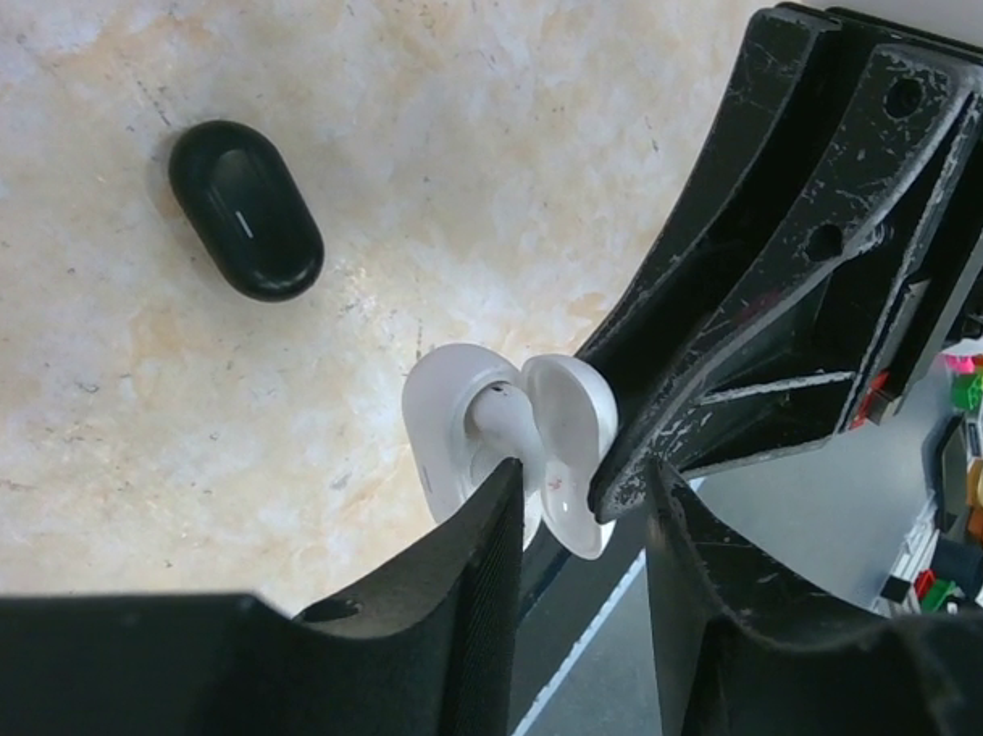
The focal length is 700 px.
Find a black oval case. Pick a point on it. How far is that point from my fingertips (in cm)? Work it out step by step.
Where the fingertips would meet: pixel (586, 478), depth ≈ 14.9 cm
Black oval case: pixel (234, 186), depth ≈ 24.3 cm
Ahead = object depth - fingertip depth = 24.3 - 14.9 = 9.4 cm
Right of the fingertips ≈ -12.3 cm
Down from the fingertips ≈ -9.0 cm
Straight-line distance = √(ahead² + right² + down²) = √(9.4² + (-12.3)² + (-9.0)²) = 17.9 cm
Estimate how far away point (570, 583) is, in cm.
42.8
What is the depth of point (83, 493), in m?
0.25
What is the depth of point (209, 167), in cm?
23.7
